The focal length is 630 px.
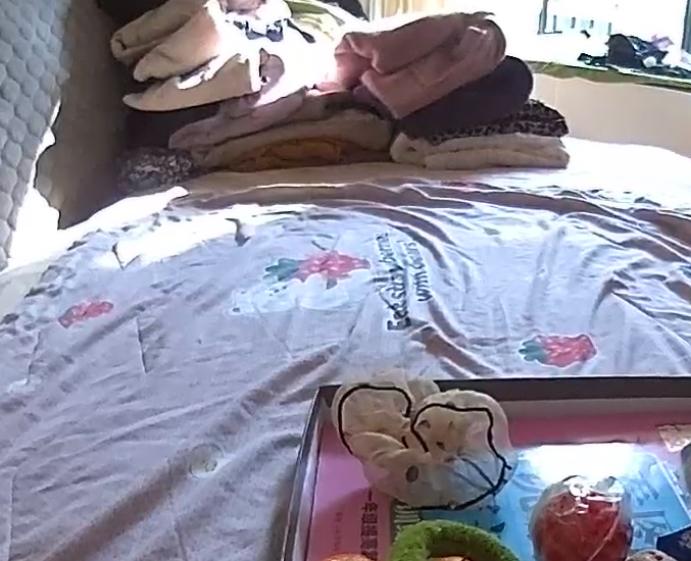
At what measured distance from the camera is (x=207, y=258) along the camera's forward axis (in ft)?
2.521

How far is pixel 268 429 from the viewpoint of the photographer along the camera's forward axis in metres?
0.428

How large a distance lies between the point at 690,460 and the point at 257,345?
0.377 meters

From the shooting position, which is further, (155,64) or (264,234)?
(155,64)

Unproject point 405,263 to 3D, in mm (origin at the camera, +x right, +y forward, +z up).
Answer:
(67, 717, 19)

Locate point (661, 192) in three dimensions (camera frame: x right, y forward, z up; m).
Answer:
(0.586, 1.099, 0.195)

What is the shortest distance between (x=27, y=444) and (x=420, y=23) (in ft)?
3.738

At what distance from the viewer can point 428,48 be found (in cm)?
128.0

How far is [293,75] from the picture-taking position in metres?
1.368

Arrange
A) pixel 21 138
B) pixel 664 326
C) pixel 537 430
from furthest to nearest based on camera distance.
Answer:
pixel 21 138 > pixel 664 326 > pixel 537 430

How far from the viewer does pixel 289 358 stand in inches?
20.90

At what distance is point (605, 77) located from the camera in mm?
2755

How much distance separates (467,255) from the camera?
732 millimetres

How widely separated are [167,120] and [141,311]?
85.4 cm

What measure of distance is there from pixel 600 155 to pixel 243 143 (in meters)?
0.856

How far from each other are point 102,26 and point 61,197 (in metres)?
0.488

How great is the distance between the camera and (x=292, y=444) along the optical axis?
41.5 centimetres

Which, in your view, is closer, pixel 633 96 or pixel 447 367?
pixel 447 367

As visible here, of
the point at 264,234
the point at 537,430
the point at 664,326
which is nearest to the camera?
the point at 537,430

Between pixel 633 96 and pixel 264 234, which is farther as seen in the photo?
pixel 633 96

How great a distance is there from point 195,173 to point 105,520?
1.106 metres

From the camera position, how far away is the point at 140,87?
1.342 m

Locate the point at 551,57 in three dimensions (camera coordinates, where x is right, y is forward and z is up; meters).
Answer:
(0.948, 2.938, 1.168)
